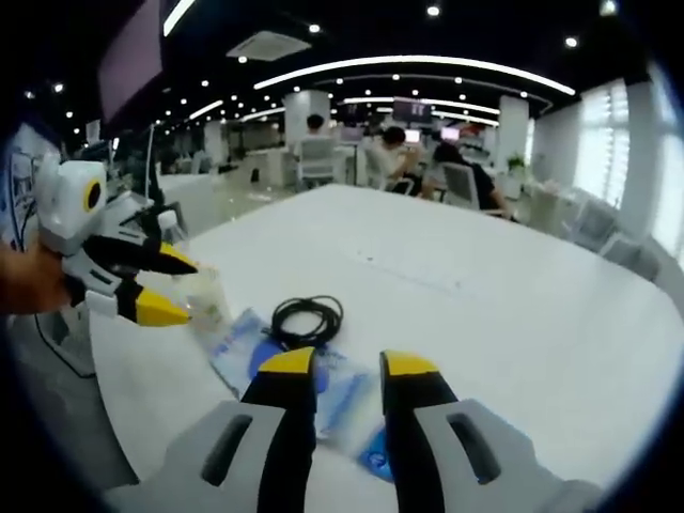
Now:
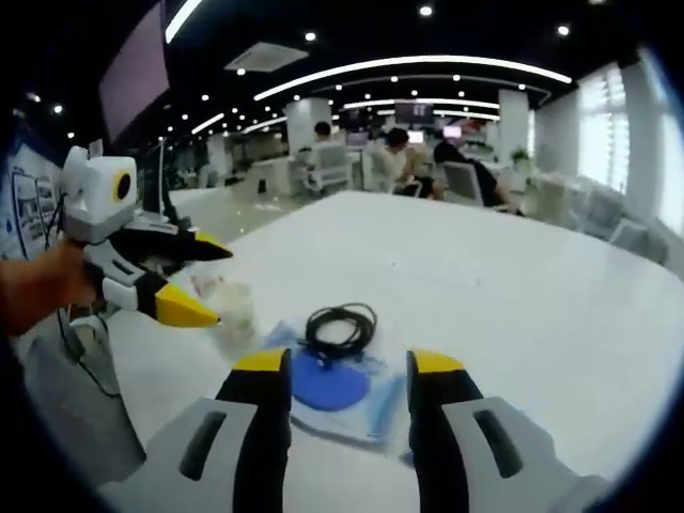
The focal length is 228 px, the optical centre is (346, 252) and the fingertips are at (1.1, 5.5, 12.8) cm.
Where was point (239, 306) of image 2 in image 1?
[208, 290]
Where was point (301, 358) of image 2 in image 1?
[263, 348]
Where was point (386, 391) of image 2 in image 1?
[345, 387]
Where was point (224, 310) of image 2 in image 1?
[195, 294]
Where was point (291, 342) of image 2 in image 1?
[256, 331]
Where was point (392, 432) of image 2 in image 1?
[349, 428]
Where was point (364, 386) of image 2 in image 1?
[324, 380]
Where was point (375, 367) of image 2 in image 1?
[336, 361]
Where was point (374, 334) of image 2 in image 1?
[340, 328]
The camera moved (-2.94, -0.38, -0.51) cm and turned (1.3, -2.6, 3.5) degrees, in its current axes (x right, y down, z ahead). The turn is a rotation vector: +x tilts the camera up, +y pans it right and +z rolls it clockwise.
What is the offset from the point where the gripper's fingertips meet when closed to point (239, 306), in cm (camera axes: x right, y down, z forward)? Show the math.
In image 1: (208, 290)
Lens distortion: too large to triangulate
Depth ~ 28.8 cm
Right of the camera ~ -15.0 cm
Down from the camera ~ 7.6 cm
Offset = (right, down, depth) - fingertips = (-15.0, 7.6, 28.8) - (1.1, 5.5, 12.8) = (-16.1, 2.1, 16.0) cm
If I closed now, would that point be between the fingertips? no
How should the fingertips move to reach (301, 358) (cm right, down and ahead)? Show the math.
In image 1: (263, 348)
Lens distortion: too large to triangulate
Depth ~ 28.3 cm
Right of the camera ~ -6.1 cm
Down from the camera ~ 14.6 cm
Offset = (right, down, depth) - fingertips = (-6.1, 14.6, 28.3) - (1.1, 5.5, 12.8) = (-7.2, 9.1, 15.5) cm
If I closed now, would that point be between the fingertips? no
